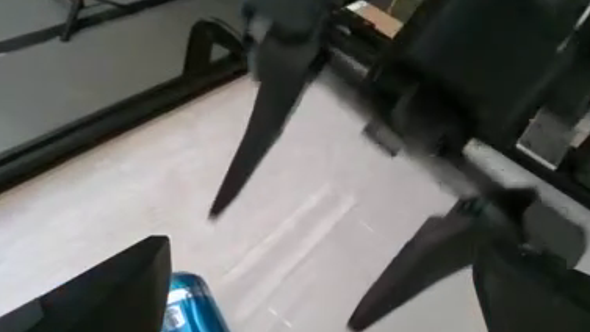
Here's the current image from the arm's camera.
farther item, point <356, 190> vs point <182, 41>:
point <182, 41>
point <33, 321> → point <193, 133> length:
0.421 meters
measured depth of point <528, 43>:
0.164 meters
